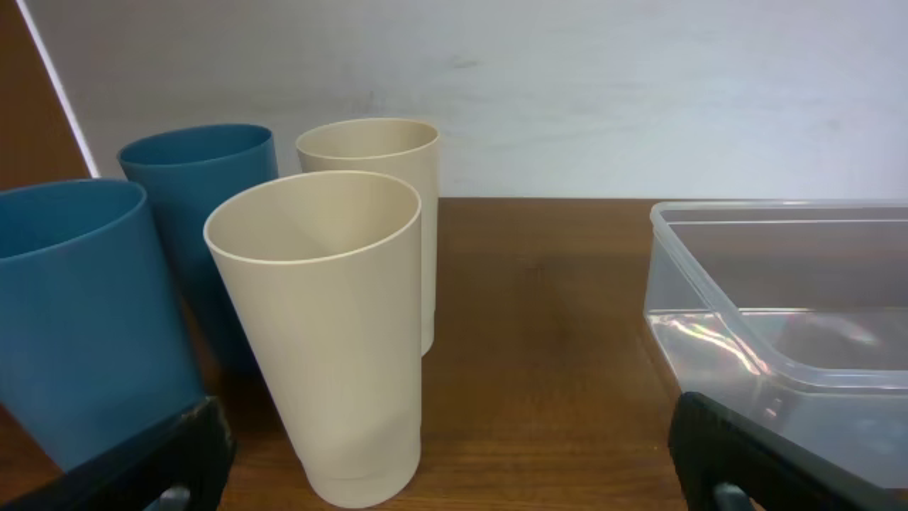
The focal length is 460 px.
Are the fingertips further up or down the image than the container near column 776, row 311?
down
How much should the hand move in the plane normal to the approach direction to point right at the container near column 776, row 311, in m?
0.278 m right, then 0.145 m down
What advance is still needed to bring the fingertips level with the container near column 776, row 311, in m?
0.265 m
